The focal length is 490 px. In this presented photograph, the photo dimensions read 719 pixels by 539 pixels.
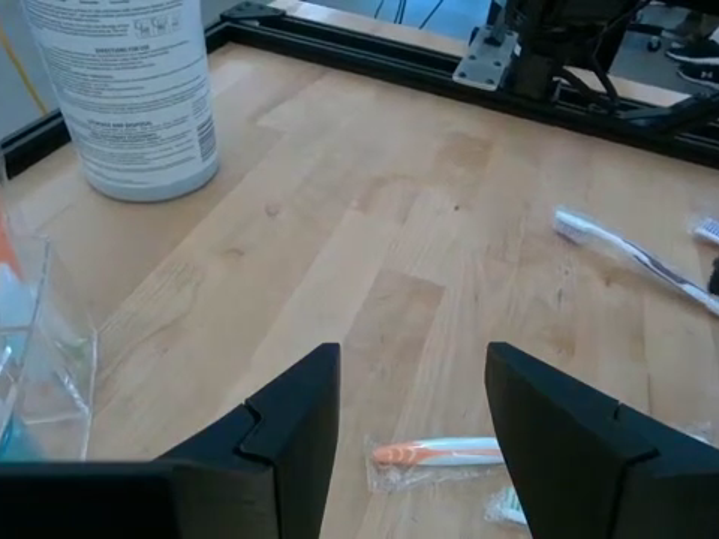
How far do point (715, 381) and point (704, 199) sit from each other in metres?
0.220

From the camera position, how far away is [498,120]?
0.515 metres

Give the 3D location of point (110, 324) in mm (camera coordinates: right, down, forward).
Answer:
(-153, 34, 298)

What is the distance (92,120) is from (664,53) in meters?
3.412

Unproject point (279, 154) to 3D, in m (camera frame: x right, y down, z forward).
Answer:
(-0.072, -0.102, 0.436)

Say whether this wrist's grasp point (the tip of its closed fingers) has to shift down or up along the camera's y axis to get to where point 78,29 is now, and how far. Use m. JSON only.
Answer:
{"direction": "up", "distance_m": 0.158}

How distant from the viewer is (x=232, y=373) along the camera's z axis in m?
0.281

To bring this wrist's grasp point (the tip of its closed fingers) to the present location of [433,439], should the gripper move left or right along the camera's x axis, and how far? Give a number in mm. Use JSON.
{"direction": "right", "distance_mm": 28}

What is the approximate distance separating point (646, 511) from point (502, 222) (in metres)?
0.360

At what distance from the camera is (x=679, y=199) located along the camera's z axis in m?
0.443

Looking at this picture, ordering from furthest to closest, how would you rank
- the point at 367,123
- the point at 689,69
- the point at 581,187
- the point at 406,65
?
the point at 689,69 → the point at 406,65 → the point at 367,123 → the point at 581,187

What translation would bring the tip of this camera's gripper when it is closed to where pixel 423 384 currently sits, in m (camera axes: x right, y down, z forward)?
(0.026, 0.048, 0.177)

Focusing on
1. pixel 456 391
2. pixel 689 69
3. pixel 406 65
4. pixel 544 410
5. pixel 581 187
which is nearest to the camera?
pixel 544 410

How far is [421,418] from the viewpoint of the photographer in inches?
10.68

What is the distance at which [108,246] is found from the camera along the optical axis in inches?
13.47

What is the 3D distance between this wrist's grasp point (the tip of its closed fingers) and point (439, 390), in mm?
186

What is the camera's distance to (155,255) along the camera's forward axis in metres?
0.339

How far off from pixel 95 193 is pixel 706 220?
0.510 m

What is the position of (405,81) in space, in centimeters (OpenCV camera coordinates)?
(5.1, -21.2, 54.7)

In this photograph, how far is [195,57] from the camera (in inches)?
13.00

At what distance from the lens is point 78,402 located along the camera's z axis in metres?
0.261

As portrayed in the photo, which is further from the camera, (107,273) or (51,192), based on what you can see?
(51,192)

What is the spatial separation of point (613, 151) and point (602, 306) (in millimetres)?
226

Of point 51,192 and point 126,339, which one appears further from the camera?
point 51,192

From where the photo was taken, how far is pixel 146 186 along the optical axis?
36.2 cm

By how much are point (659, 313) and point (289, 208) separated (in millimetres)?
285

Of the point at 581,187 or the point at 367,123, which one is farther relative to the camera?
the point at 367,123
